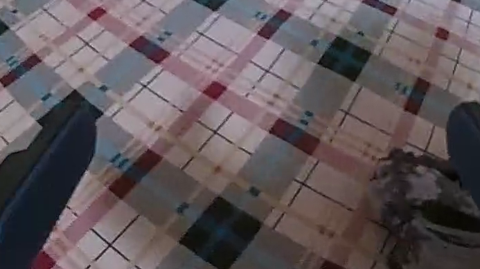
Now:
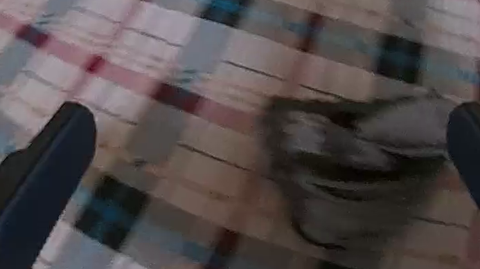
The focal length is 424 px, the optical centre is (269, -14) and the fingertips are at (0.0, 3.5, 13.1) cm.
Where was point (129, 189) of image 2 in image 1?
[241, 213]
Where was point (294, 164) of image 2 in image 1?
[412, 210]
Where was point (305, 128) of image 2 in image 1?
[425, 179]
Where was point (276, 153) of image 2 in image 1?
[394, 199]
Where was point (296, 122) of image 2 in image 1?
[415, 173]
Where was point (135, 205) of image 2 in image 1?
[247, 230]
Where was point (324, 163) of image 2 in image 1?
[441, 212]
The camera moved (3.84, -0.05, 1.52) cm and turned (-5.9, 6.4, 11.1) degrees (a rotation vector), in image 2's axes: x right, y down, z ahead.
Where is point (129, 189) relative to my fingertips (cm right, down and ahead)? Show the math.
Same point in image 1: (241, 213)
Lens distortion: too large to triangulate
Estimated depth ≈ 13.3 cm
Right of the camera ≈ -5.0 cm
Down from the camera ≈ 7.3 cm
From the fingertips = (right, down, depth) - fingertips = (-5.0, 7.3, 13.3) - (0.0, 3.5, 13.1) = (-5.0, 3.8, 0.2) cm
Between the fingers? no
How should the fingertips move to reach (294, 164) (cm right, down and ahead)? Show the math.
Same point in image 1: (412, 210)
Lens distortion: too large to triangulate
Estimated depth ≈ 11.4 cm
Right of the camera ≈ 0.7 cm
Down from the camera ≈ 5.1 cm
From the fingertips = (right, down, depth) - fingertips = (0.7, 5.1, 11.4) - (0.0, 3.5, 13.1) = (0.7, 1.6, -1.7) cm
Between the fingers? maybe
